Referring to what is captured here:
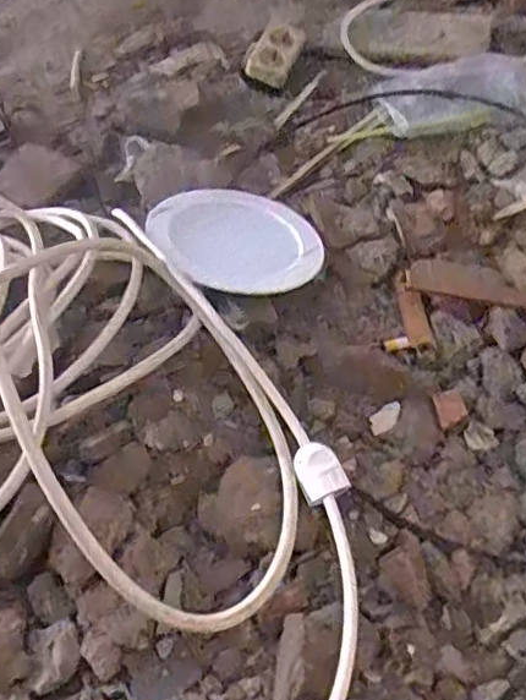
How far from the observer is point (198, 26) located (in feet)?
3.399

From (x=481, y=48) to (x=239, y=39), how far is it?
34.3 cm

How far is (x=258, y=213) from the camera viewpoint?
714mm

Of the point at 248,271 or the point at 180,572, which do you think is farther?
the point at 248,271

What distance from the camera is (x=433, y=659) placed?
48.1 cm

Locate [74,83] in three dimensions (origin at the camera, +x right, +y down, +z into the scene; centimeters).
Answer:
(-28.3, -39.9, 100.0)

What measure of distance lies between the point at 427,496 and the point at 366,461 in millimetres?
57

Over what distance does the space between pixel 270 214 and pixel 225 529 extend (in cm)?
34.2

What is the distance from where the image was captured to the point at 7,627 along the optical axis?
48.7cm

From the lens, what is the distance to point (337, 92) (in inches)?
35.19

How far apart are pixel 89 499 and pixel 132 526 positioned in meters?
0.040

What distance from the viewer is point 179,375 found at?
0.612 m

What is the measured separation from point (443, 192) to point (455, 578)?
43.5 cm

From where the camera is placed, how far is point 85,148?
2.847 feet

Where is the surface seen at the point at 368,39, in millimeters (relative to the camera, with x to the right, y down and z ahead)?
(146, -427, 926)

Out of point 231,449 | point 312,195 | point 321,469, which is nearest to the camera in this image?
point 321,469

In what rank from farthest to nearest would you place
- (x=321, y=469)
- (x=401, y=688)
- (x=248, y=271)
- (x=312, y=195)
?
(x=312, y=195), (x=248, y=271), (x=321, y=469), (x=401, y=688)

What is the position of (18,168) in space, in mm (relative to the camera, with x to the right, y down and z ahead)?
(-304, -226, 833)

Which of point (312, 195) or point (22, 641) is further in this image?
point (312, 195)

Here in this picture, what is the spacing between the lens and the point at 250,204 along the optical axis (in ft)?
2.391

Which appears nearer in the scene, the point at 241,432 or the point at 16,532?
the point at 16,532

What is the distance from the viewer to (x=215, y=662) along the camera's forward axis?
18.95 inches

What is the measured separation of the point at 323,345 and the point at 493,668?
0.288 metres
